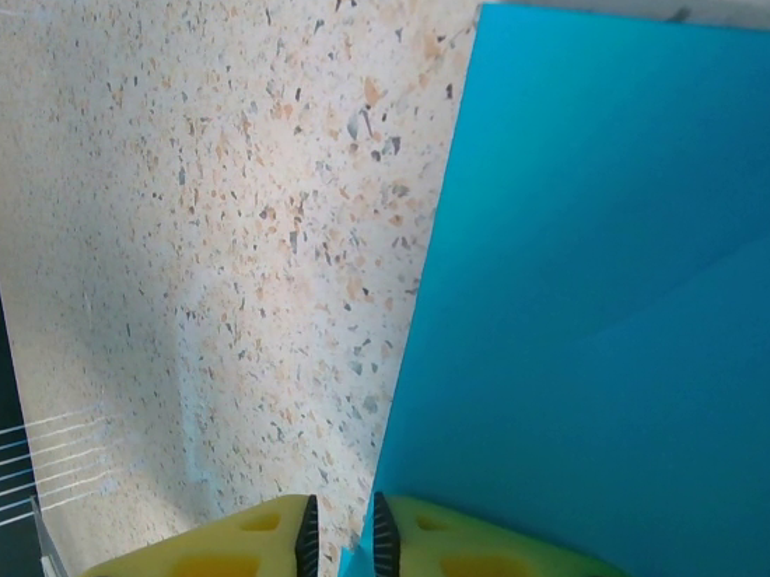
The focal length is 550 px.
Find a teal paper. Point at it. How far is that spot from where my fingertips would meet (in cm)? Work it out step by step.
Where the fingertips would meet: pixel (347, 521), depth ≈ 9.3 cm
Teal paper: pixel (591, 397), depth ≈ 6.2 cm
Forward = object depth - fingertip depth = 6.2 - 9.3 = -3.1 cm
Right of the fingertips ≈ 2.7 cm
Down from the fingertips ≈ -2.6 cm
Distance = √(forward² + right² + down²) = √((-3.1)² + 2.7² + (-2.6)²) = 4.9 cm
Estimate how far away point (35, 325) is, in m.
0.39
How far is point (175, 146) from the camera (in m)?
0.15
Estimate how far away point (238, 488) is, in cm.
15.5
